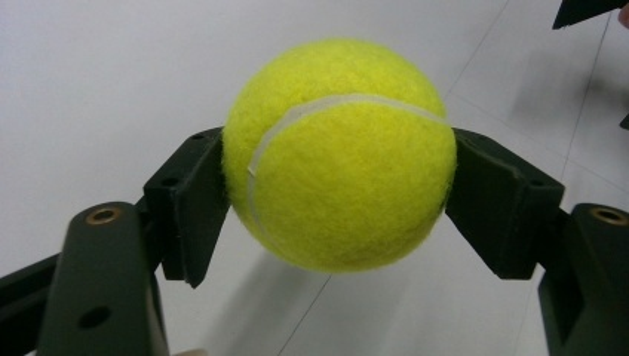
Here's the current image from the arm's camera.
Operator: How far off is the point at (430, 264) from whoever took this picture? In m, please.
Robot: 0.171
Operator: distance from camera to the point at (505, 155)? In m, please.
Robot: 0.087
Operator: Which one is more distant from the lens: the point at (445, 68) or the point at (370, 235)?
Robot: point at (445, 68)
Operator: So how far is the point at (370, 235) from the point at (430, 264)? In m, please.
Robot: 0.106
